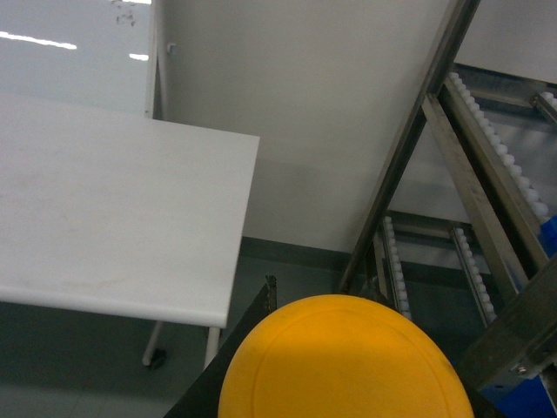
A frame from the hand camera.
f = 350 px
Does pixel (23, 284) fall at a range of less than 710 millimeters from the camera? Yes or no?
Yes
Can you measure pixel (236, 165) to pixel (425, 371)?
647 millimeters
Tell me how far into the scene pixel (425, 371) sits, measured from the camera.
64 millimeters
Please report the distance between the lens and pixel (213, 263).
483 millimeters
nearer the camera? pixel (345, 275) or pixel (236, 165)
Pixel (236, 165)
